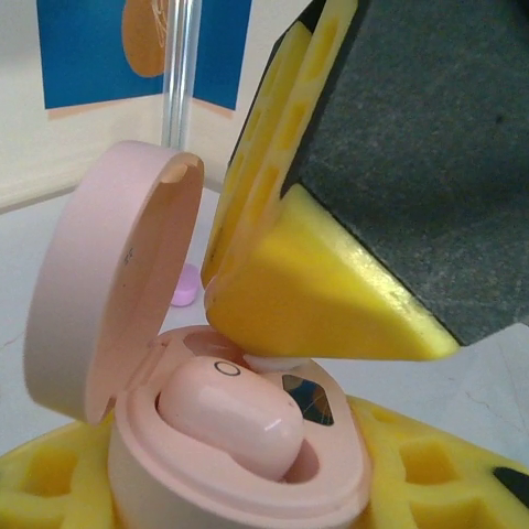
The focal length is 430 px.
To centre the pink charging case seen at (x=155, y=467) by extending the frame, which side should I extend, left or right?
Left.
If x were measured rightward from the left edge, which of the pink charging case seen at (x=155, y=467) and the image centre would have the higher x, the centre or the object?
The centre.
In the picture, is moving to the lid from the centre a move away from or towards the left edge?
Towards.
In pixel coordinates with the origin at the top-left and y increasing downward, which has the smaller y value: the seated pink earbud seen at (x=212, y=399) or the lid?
The lid.
